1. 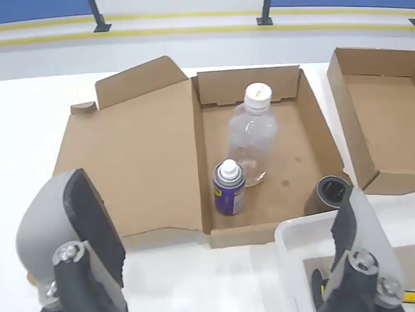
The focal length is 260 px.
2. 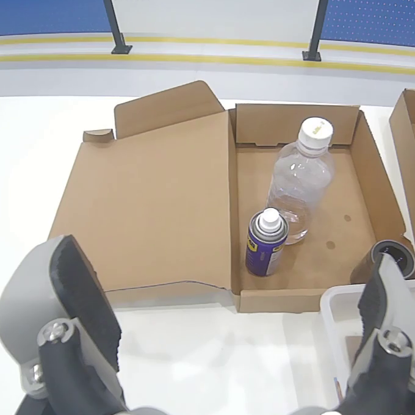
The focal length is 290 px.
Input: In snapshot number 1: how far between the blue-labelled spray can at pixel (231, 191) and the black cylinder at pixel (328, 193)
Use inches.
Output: 5.4 inches.
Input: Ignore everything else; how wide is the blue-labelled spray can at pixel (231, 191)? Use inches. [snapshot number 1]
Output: 1.6 inches.
